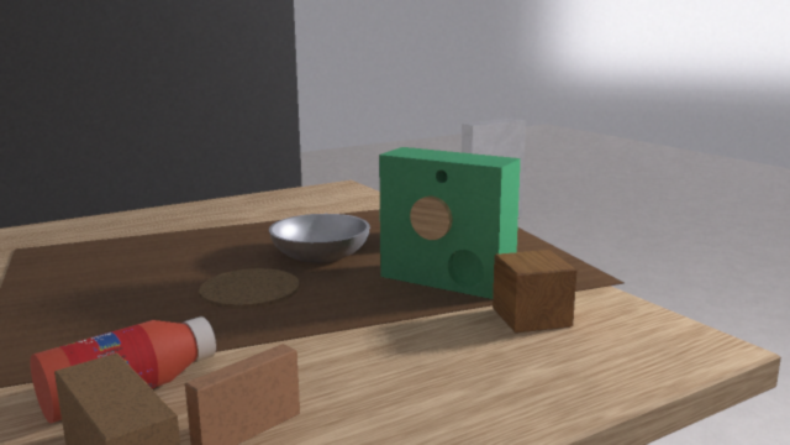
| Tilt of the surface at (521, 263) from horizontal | 0 deg |
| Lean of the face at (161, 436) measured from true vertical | 0 deg |
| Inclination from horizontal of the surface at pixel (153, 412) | 0 deg |
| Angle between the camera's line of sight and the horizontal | 16 deg |
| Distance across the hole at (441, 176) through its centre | 12 millimetres |
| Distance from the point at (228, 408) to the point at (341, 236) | 376 millimetres |
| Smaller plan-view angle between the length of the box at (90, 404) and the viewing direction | 39 deg |
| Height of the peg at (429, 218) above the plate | 6 millimetres |
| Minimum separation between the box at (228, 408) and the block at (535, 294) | 194 millimetres |
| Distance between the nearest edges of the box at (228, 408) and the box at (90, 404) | 18 millimetres |
